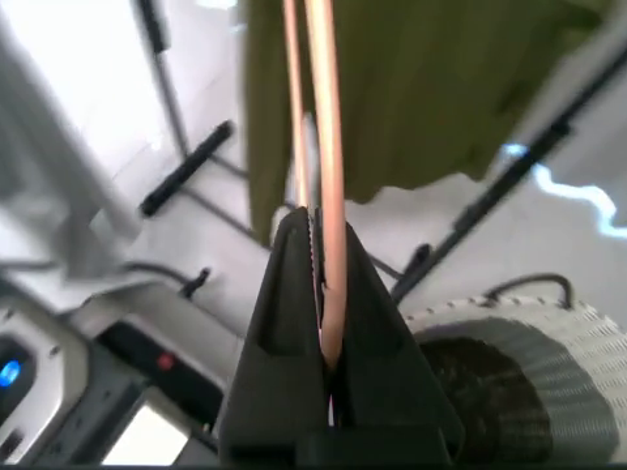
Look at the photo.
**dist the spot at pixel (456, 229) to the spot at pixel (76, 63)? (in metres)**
Approximately 1.448m.

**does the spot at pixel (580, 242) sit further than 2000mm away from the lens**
No.

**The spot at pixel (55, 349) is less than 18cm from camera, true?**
No.

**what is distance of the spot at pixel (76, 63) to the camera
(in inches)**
Approximately 57.4in.

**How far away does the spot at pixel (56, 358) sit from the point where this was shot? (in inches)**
Approximately 15.1in.

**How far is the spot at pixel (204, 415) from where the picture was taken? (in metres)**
Approximately 0.792m.

